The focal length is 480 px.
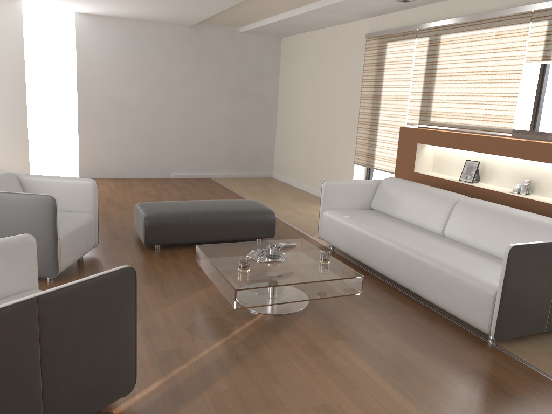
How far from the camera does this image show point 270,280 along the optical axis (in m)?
2.98

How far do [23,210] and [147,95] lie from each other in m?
4.87

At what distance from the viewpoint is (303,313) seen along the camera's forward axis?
127 inches

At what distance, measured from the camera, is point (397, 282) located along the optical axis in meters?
3.73

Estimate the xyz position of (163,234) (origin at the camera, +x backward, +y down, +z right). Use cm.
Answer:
(-429, 25, -101)

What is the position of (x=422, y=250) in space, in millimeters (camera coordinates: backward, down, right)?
(-3532, 321, 1085)

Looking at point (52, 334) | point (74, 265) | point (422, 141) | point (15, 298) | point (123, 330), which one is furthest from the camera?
point (422, 141)

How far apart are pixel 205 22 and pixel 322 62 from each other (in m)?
2.14

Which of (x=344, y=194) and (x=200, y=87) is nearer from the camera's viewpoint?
(x=344, y=194)

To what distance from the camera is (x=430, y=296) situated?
337 centimetres

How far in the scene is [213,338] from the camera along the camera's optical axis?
283cm

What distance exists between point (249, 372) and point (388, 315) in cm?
122

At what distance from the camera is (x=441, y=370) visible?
2.64 metres

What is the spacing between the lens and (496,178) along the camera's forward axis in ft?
15.0

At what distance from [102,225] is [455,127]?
12.4 feet

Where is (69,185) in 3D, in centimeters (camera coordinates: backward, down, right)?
(-400, -18, -173)

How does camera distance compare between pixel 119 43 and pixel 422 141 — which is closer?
pixel 422 141

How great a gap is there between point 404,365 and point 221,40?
22.2 ft

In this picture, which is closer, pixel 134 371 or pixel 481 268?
pixel 134 371

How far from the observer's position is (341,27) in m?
6.72

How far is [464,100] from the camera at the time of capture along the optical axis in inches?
185

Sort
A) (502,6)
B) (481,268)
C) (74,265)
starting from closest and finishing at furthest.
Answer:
(481,268) → (74,265) → (502,6)

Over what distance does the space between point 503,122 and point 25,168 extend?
664 centimetres
